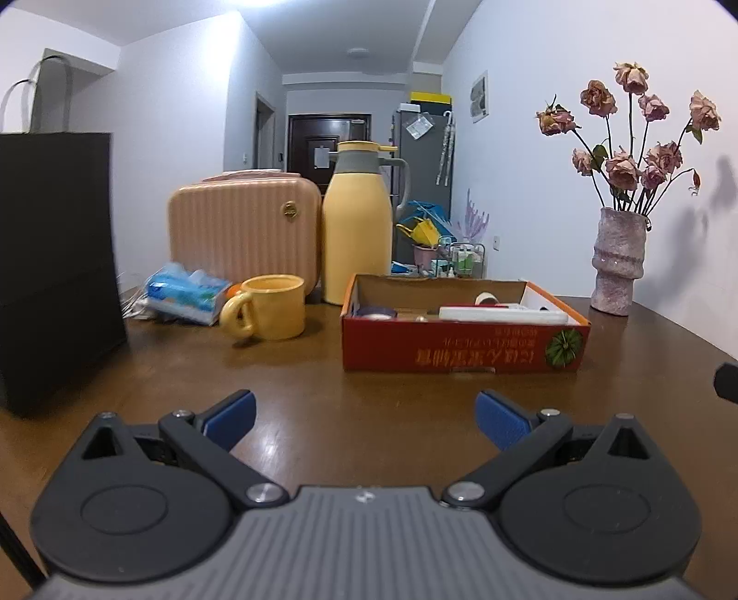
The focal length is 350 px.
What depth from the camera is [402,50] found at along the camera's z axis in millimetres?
3163

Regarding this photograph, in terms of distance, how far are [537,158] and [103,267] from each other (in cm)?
172.1

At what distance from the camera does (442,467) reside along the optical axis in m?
0.264

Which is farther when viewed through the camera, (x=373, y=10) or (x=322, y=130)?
(x=322, y=130)

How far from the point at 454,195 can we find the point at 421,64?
5.810 ft

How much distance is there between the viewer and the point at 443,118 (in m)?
2.860

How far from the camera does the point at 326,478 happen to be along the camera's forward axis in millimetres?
250

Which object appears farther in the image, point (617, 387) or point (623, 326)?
point (623, 326)

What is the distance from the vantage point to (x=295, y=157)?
15.014 ft

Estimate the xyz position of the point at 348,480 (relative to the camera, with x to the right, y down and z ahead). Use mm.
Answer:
(-15, 136, 248)

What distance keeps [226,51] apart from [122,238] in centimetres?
199.0

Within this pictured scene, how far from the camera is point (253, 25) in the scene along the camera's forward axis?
7.899 ft

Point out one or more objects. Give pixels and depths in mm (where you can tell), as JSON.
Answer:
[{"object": "black bag", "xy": [51, 259]}, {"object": "red box", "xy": [461, 353], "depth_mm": 406}]

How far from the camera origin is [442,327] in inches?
15.48

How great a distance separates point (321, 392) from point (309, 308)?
0.963ft

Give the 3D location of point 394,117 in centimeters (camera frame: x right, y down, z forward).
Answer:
(26.2, -180.4, 292.4)

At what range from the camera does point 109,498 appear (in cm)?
4.5

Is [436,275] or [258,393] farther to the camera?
[436,275]
